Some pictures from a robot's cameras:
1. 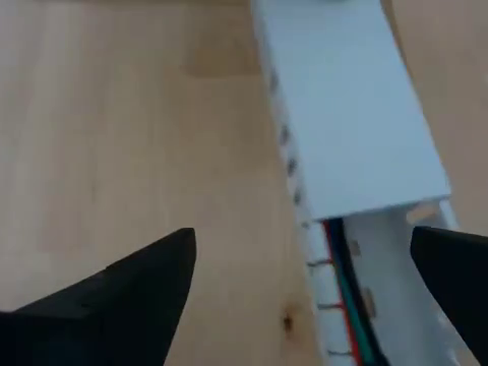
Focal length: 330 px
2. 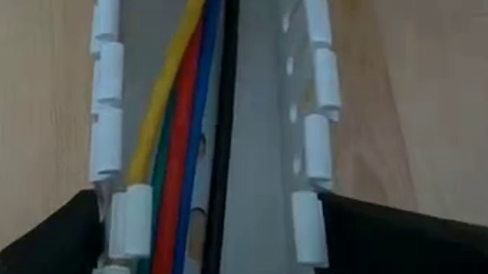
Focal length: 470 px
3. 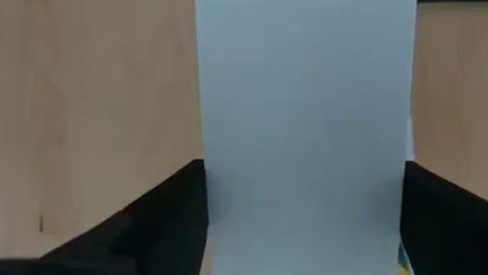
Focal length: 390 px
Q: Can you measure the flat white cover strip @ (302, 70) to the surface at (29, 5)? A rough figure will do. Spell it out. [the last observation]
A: seven inches
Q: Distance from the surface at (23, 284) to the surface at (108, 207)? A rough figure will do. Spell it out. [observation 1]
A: two inches
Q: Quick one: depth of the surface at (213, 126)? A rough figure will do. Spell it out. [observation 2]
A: five inches
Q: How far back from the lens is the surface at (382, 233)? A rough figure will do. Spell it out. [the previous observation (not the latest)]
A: three inches
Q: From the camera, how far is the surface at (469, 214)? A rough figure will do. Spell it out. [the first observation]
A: six inches
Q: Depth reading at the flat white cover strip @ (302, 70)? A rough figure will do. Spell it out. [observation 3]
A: four inches
